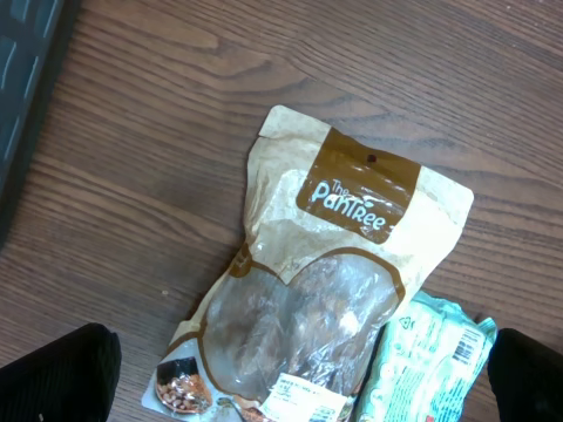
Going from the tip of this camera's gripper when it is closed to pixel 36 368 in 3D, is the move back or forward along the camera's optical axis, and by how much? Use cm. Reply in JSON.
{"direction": "back", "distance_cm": 2.2}

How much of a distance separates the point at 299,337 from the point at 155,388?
10.3cm

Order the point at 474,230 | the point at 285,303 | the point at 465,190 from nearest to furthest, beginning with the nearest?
the point at 285,303
the point at 465,190
the point at 474,230

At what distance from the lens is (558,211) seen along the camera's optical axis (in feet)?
0.934

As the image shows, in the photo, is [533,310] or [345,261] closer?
[345,261]

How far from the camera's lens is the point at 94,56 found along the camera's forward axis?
0.881 ft

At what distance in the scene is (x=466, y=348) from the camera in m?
0.264

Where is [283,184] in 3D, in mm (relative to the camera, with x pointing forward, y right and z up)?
(247, 1, 17)

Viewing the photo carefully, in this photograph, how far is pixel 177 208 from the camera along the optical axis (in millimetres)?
276

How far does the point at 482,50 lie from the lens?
27.6 cm

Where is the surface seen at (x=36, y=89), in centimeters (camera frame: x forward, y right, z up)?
(24.3, -15.2, 7.6)

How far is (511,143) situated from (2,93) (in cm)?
33.2

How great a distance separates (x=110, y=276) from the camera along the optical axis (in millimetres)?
277

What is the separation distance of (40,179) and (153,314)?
123 millimetres

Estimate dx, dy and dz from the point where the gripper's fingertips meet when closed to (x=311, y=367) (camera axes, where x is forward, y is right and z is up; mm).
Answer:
(152, 16, -68)

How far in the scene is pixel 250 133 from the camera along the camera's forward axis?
0.274 meters

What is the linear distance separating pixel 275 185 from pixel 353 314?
10.0 centimetres

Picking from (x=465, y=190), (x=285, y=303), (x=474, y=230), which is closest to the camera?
(x=285, y=303)

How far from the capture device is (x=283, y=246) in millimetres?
243

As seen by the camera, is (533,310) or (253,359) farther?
(533,310)

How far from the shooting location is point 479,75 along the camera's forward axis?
0.909 ft

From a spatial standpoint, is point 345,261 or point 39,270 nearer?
point 345,261

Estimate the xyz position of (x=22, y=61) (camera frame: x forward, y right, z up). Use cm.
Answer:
(21.6, -14.3, 8.3)

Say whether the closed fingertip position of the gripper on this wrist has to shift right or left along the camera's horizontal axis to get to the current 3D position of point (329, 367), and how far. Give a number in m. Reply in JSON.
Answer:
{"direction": "right", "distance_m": 0.028}

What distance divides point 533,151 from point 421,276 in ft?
0.434

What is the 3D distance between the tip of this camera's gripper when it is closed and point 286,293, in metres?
0.146

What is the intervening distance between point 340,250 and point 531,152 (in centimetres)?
17.2
